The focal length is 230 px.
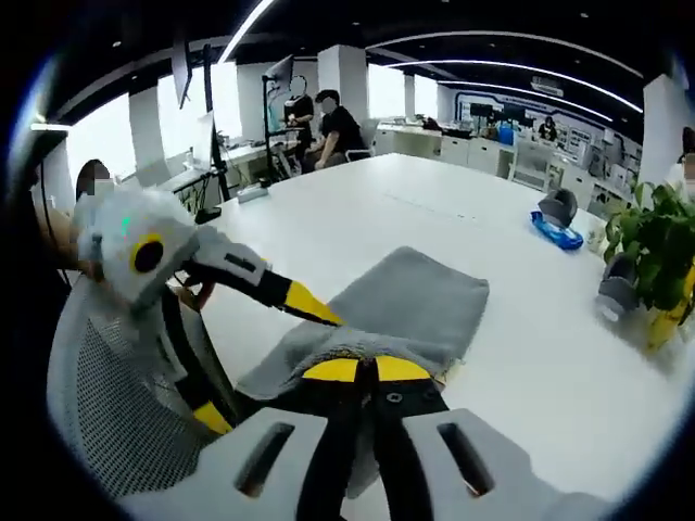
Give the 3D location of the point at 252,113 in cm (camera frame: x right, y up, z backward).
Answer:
(-215.8, 280.3, -359.5)

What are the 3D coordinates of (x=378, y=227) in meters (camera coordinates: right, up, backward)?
(0.041, 0.058, -0.512)

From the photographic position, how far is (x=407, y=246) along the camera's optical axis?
416mm

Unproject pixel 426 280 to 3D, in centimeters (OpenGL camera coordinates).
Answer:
(10.4, -4.3, -34.9)

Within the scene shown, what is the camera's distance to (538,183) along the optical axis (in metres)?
1.91

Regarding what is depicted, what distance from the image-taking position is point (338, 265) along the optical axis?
0.40m

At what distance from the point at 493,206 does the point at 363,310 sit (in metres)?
0.56

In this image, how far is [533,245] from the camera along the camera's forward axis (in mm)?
429

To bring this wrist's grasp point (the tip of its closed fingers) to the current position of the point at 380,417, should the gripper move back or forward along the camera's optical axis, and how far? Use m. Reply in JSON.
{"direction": "back", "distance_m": 0.068}

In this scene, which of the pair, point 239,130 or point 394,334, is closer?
point 394,334

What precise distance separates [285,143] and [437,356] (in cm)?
246.2

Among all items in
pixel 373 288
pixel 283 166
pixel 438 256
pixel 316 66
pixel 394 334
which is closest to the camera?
pixel 394 334

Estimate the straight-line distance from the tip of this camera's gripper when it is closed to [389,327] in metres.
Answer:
0.15

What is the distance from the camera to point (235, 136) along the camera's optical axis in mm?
3553

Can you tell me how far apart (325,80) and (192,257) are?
16.380ft

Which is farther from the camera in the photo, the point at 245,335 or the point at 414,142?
the point at 414,142

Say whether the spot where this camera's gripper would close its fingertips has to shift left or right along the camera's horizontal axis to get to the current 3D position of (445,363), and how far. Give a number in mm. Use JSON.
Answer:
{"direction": "right", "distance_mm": 85}

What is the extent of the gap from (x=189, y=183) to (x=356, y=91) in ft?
14.39

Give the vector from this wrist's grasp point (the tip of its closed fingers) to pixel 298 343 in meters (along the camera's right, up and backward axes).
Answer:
(-0.083, -0.049, -0.115)

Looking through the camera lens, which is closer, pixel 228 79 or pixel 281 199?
pixel 281 199

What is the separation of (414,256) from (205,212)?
639 mm

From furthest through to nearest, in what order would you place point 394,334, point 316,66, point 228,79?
point 316,66 > point 228,79 > point 394,334

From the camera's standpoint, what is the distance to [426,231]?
1.605ft

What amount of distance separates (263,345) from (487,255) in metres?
0.42

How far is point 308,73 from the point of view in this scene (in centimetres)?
369.1

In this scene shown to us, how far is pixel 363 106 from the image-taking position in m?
4.07

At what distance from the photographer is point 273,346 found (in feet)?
0.86
